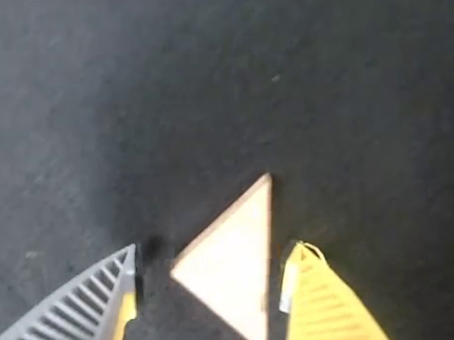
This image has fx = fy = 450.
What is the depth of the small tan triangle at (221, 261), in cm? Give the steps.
Physical span ≈ 2.4 cm
Endpoints: (176, 260), (268, 263)
Apparent span = √((268 − 176)² + (263 − 260)²) = 92 px
Distance = focal length × physical span / apparent span = 450 × 2.4 / 92 = 11.7 cm
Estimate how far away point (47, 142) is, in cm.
11.7
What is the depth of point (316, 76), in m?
0.105
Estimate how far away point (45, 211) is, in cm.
12.3
